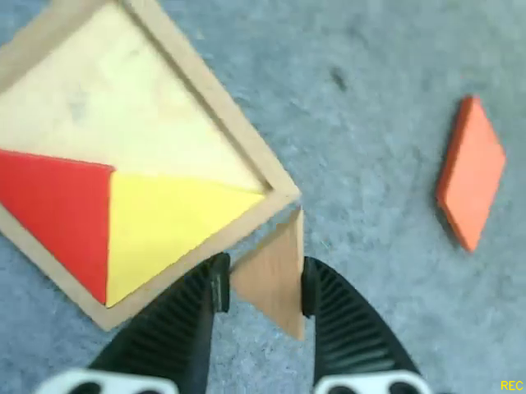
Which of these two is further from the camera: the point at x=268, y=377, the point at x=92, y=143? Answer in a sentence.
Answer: From the camera's viewpoint, the farther of the point at x=268, y=377 and the point at x=92, y=143 is the point at x=268, y=377.
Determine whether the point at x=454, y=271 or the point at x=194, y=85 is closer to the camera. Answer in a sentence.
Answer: Of the point at x=454, y=271 and the point at x=194, y=85, the shallower in depth is the point at x=194, y=85.
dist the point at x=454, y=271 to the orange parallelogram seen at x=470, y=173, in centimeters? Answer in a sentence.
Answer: distance from the point at x=454, y=271 to the orange parallelogram seen at x=470, y=173 is roughly 5.6 centimeters
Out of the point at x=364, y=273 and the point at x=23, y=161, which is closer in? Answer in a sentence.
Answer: Of the point at x=23, y=161 and the point at x=364, y=273, the one nearer the lens is the point at x=23, y=161.
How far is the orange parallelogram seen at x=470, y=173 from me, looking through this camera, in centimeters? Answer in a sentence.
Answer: Looking through the camera, the orange parallelogram seen at x=470, y=173 is about 17.7 centimeters away.
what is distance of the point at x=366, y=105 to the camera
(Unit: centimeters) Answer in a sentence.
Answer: The point at x=366, y=105 has a depth from the camera of 17.4 centimeters.
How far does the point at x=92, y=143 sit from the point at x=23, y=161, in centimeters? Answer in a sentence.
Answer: The distance from the point at x=23, y=161 to the point at x=92, y=143 is 2.9 centimeters.
